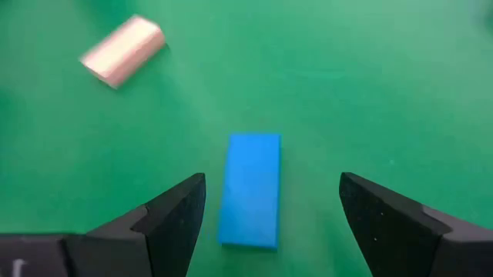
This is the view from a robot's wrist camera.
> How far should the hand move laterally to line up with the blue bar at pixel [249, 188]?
left 9mm
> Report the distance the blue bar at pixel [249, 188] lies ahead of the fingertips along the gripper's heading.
16mm
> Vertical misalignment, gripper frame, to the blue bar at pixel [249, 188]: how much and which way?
down 13mm
